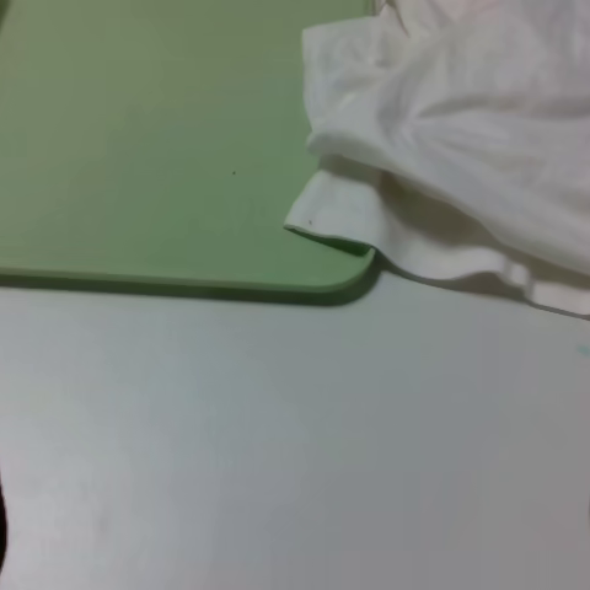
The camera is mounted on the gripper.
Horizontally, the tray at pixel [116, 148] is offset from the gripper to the left.
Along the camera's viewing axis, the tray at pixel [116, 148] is 17.7 in out.
